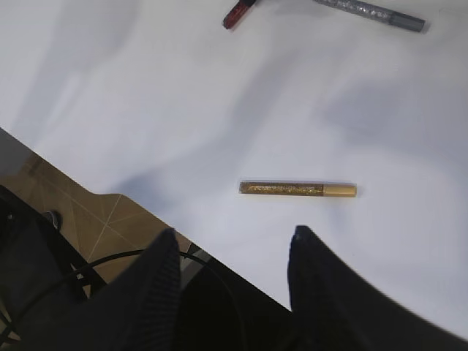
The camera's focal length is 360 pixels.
Input: Find: distance between gripper tips and the gold pen @ column 297, row 189.
Output: The gold pen @ column 297, row 189 lies roughly 0.284 meters from the fingertips.
